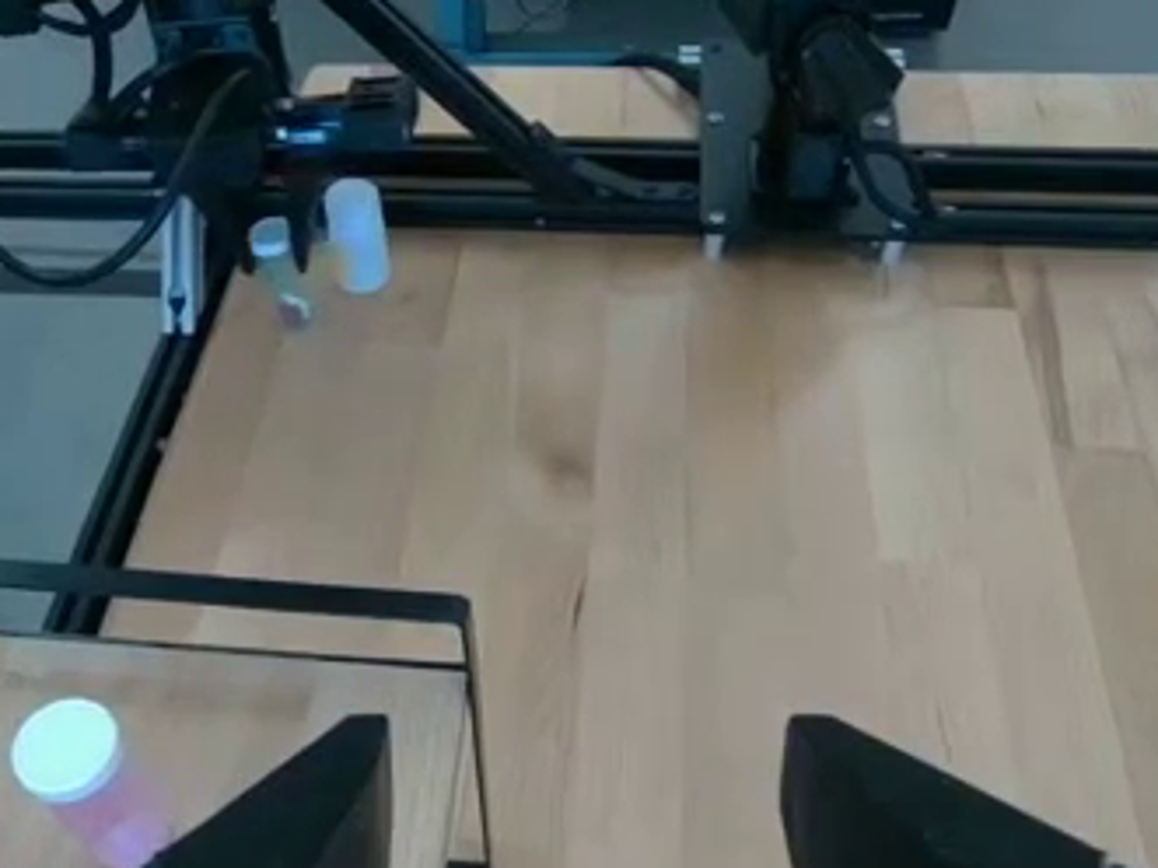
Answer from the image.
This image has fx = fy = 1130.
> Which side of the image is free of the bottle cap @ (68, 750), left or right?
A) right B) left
A
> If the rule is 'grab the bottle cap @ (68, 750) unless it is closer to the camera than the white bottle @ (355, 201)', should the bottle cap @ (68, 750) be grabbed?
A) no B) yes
A
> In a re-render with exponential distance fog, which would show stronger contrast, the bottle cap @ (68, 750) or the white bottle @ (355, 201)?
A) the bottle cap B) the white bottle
A
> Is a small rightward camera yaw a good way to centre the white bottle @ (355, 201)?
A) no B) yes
A
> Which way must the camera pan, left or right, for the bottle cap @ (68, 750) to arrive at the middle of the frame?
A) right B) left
B
